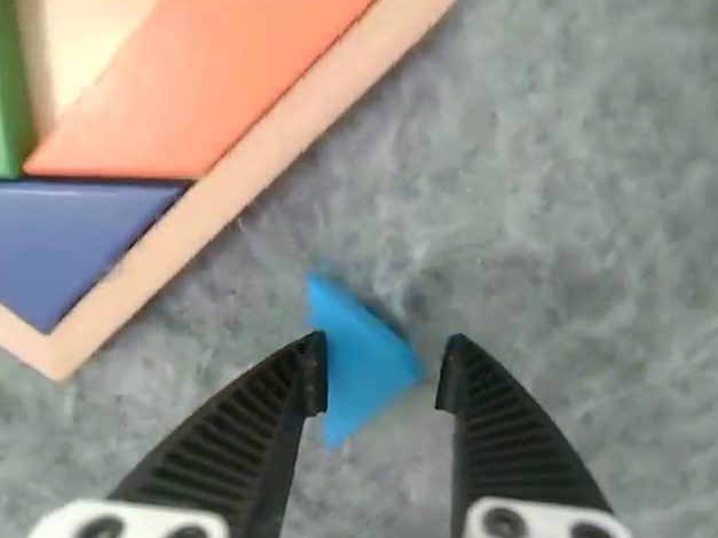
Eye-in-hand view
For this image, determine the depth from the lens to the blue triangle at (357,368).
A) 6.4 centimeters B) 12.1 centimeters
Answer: B) 12.1 centimeters
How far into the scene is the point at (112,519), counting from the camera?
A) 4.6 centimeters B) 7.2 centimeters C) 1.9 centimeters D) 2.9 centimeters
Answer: B) 7.2 centimeters
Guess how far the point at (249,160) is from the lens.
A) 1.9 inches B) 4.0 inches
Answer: B) 4.0 inches
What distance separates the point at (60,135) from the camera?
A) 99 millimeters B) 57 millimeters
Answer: A) 99 millimeters
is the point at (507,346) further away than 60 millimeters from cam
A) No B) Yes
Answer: B) Yes
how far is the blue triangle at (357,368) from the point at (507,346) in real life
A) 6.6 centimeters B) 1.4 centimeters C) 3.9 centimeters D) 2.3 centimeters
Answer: C) 3.9 centimeters
